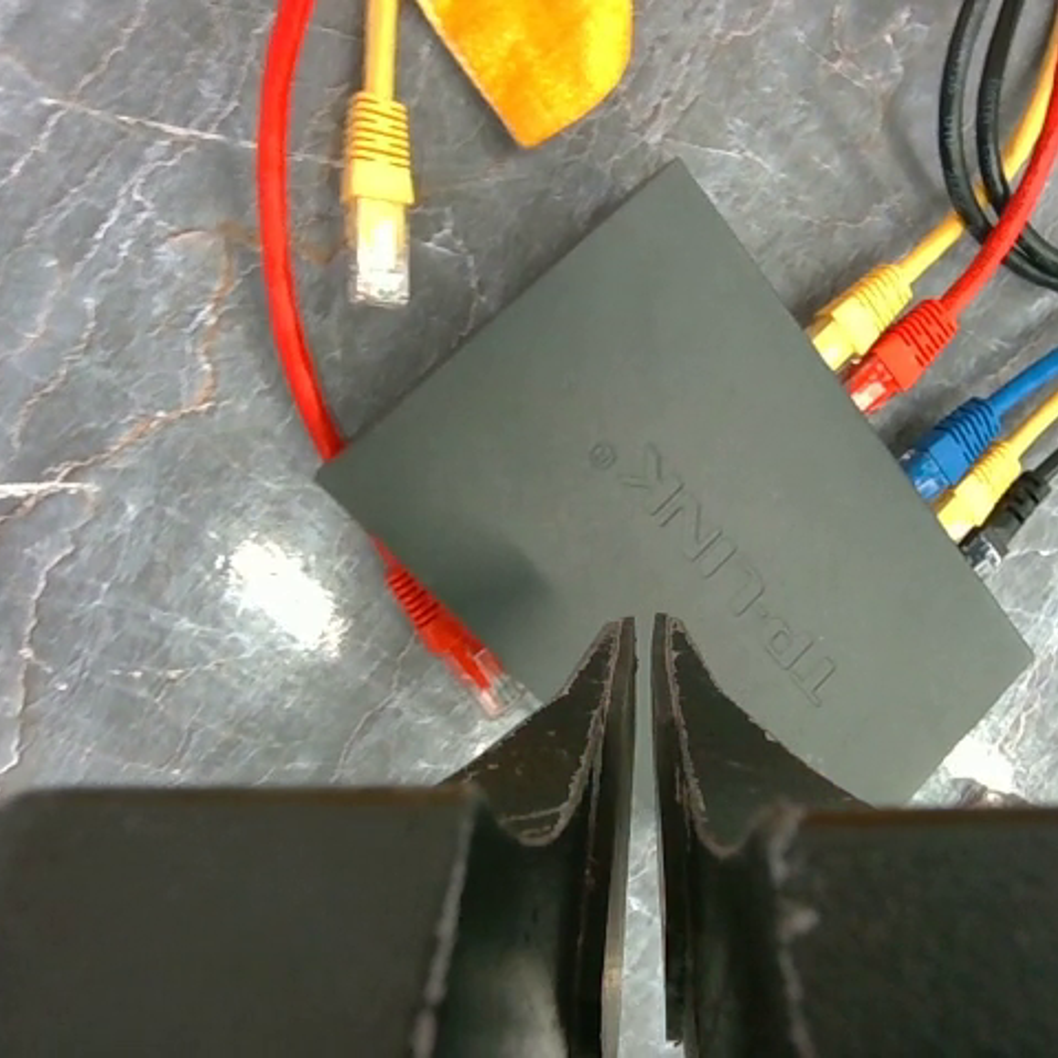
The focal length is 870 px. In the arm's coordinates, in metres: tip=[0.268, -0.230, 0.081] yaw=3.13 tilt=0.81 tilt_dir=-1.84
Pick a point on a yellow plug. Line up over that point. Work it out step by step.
Yellow plug: pixel (970, 501)
Spot straight below the gripper: (595, 598)
Offset right in the image ~ 0.104 m
Offset up in the image ~ 0.018 m
Image right, in the arm's axes = (cos(yaw), sin(yaw)) = (cos(3.13), sin(3.13)) = (-1.000, 0.012)
Image up, in the arm's axes = (-sin(yaw), cos(yaw)) = (-0.012, -1.000)
Move = offset right * image right + offset up * image up = 0.104 * (-1.000, 0.012) + 0.018 * (-0.012, -1.000) = (-0.104, -0.017) m
Goal = tip + move = (0.268, -0.230) + (-0.104, -0.017) = (0.164, -0.247) m
Distance to move = sqrt((-0.104)**2 + (-0.017)**2) = 0.105 m
Lined up before the move (within 0.02 m)? 0.105 >= 0.02, so no
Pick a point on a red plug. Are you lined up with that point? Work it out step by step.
Red plug: pixel (915, 340)
Spot straight below the gripper: (595, 598)
Offset right in the image ~ 0.082 m
Offset up in the image ~ 0.058 m
Image right, in the arm's axes = (cos(yaw), sin(yaw)) = (cos(3.13), sin(3.13)) = (-1.000, 0.012)
Image up, in the arm's axes = (-sin(yaw), cos(yaw)) = (-0.012, -1.000)
Move = offset right * image right + offset up * image up = 0.082 * (-1.000, 0.012) + 0.058 * (-0.012, -1.000) = (-0.083, -0.057) m
Goal = tip + move = (0.268, -0.230) + (-0.083, -0.057) = (0.185, -0.287) m
Distance to move = sqrt((-0.083)**2 + (-0.057)**2) = 0.101 m
Lined up (within 0.02 m)? 0.101 >= 0.02, so no
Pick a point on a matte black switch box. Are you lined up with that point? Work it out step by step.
Matte black switch box: pixel (642, 446)
Spot straight below the gripper: (595, 598)
Offset right in the image ~ 0.012 m
Offset up in the image ~ 0.033 m
Image right, in the arm's axes = (cos(yaw), sin(yaw)) = (cos(3.13), sin(3.13)) = (-1.000, 0.012)
Image up, in the arm's axes = (-sin(yaw), cos(yaw)) = (-0.012, -1.000)
Move = offset right * image right + offset up * image up = 0.012 * (-1.000, 0.012) + 0.033 * (-0.012, -1.000) = (-0.012, -0.033) m
Goal = tip + move = (0.268, -0.230) + (-0.012, -0.033) = (0.256, -0.263) m
Distance to move = sqrt((-0.012)**2 + (-0.033)**2) = 0.035 m
Lined up (within 0.02 m)? 0.035 >= 0.02, so no
